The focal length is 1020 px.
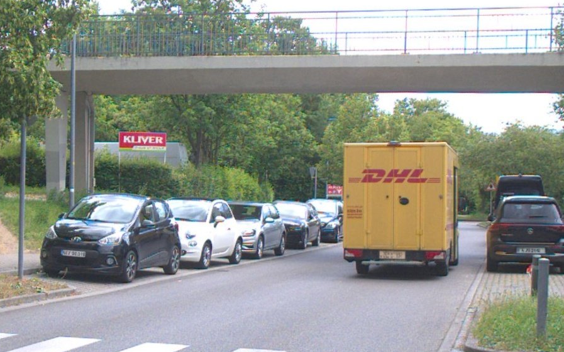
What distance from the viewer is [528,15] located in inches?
1149

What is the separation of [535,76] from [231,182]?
22943mm

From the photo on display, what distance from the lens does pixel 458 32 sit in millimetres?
29442

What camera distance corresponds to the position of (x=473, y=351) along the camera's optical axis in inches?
389

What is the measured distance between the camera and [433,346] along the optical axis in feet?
35.1

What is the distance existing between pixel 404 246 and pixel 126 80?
13.1 metres

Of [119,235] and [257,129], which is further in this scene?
[257,129]

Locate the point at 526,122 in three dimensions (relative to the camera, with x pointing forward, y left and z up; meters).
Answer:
(71.81, -16.59, 3.45)

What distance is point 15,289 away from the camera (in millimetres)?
14196

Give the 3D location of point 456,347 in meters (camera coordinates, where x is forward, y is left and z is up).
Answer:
(10.36, -1.73, -1.63)

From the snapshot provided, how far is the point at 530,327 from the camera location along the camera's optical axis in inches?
423

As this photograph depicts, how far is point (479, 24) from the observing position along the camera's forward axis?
96.0 ft

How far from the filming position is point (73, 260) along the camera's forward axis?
1755 centimetres

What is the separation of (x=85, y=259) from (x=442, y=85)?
15819 millimetres

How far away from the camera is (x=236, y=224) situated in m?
24.1

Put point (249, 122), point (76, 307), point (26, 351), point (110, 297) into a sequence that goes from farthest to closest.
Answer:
1. point (249, 122)
2. point (110, 297)
3. point (76, 307)
4. point (26, 351)

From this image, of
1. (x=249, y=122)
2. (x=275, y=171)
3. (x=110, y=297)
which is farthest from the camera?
(x=275, y=171)

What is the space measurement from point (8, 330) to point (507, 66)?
68.5 feet

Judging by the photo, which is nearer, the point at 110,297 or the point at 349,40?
the point at 110,297

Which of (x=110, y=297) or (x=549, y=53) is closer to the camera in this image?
(x=110, y=297)

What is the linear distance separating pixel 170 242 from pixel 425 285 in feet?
15.9

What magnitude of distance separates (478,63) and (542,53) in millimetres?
1701

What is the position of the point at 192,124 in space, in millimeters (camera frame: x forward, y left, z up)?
(42398, 3730, 2083)
